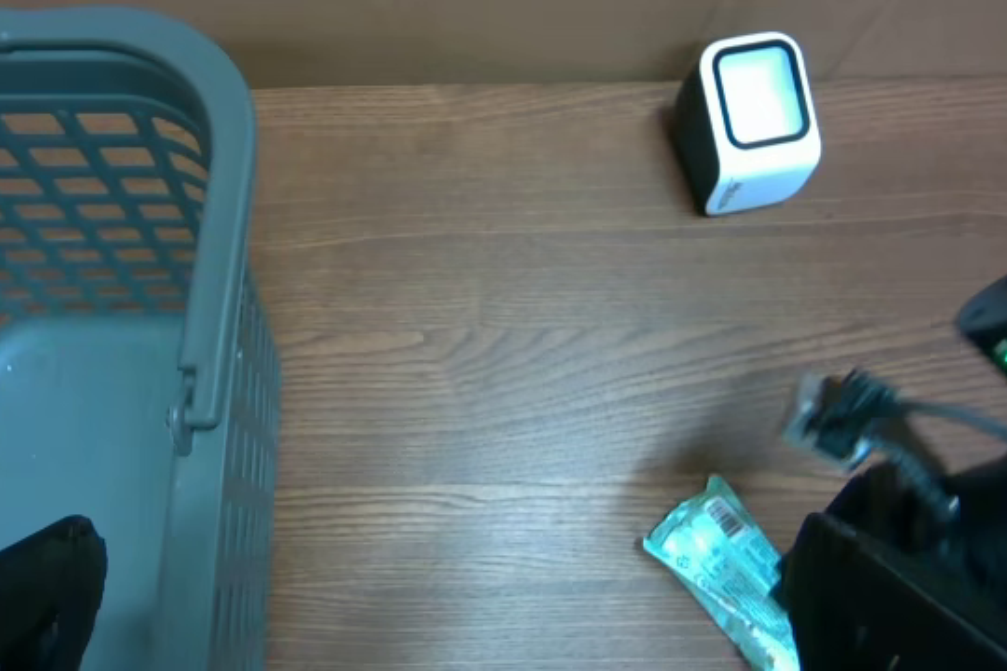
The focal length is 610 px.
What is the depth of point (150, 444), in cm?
45.8
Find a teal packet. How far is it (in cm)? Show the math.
Pixel: (707, 541)
Edge pixels: (709, 613), (776, 552)
Size in pixels = √((776 - 709)² + (613 - 552)²) = 91 px
Real size ≈ 6.3 cm
Depth = focal length × real size / size in pixels = 610 × 6.3 / 91 = 42.2 cm
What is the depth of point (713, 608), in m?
0.418
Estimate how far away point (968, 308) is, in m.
0.271
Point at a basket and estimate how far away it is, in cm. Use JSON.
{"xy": [53, 356], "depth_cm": 48.0}
